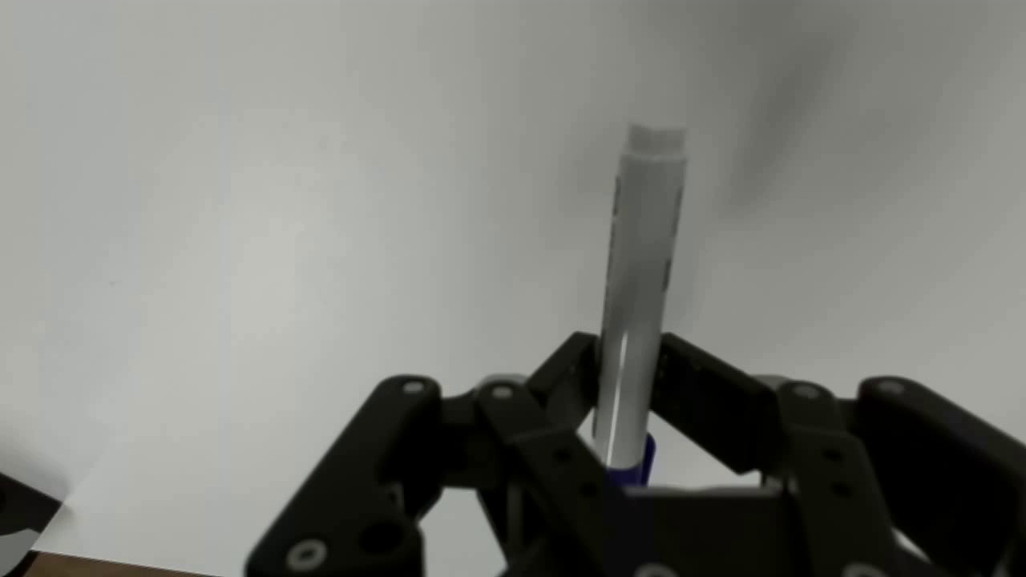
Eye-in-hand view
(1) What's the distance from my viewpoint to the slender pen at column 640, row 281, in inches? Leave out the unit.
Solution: 5.7
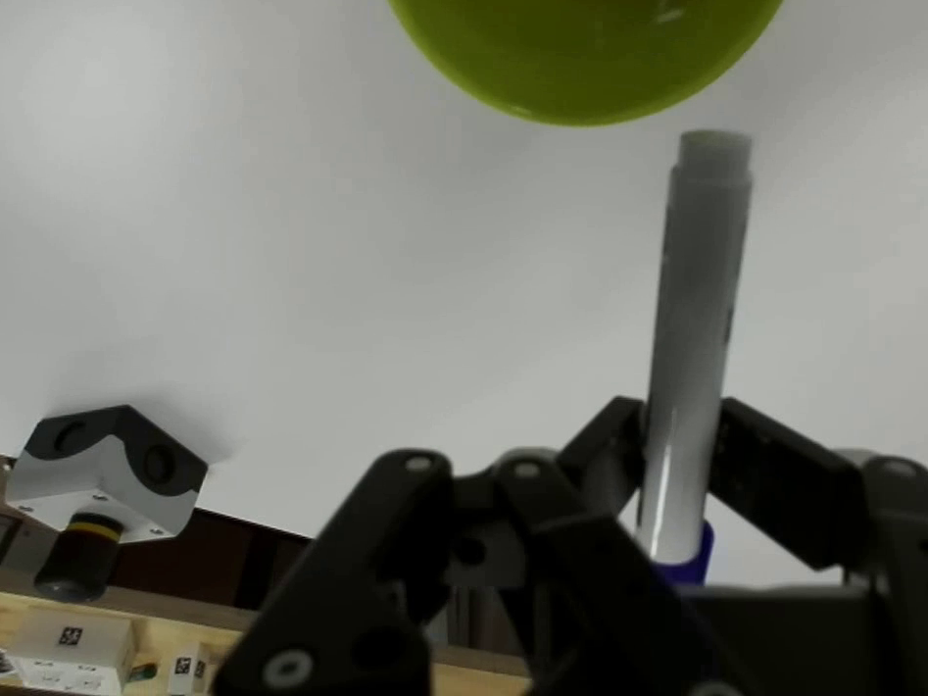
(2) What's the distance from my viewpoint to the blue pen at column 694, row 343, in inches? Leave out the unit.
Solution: 5.6
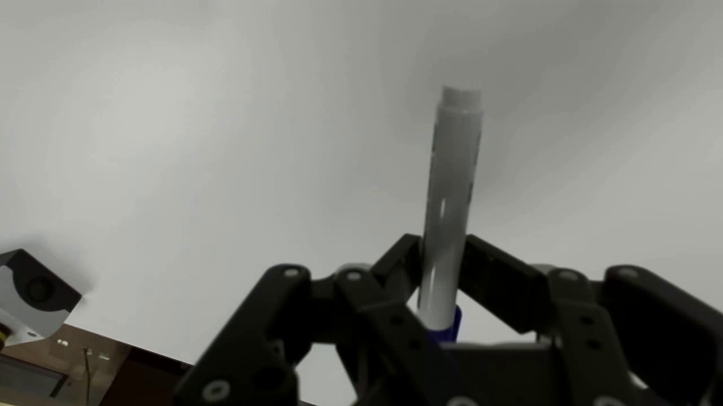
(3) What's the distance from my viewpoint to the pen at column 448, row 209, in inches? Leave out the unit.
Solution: 5.8
